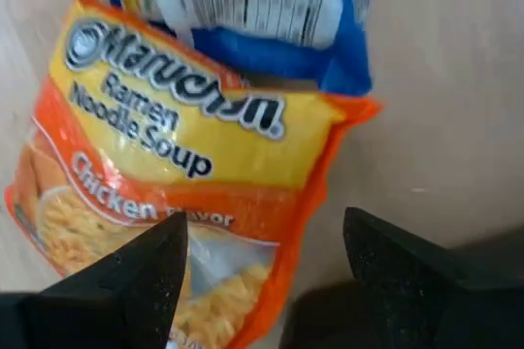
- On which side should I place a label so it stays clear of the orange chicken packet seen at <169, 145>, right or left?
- Right.
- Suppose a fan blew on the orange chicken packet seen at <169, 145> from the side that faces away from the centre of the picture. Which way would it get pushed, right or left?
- Right.
